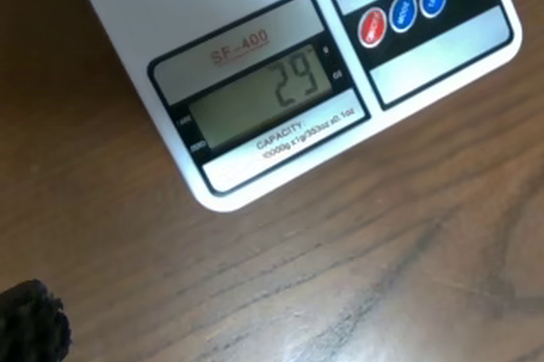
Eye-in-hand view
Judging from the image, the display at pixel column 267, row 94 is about 0.051 m long.
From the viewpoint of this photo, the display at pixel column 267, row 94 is 0.206 m away.
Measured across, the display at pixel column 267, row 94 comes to 0.019 m.
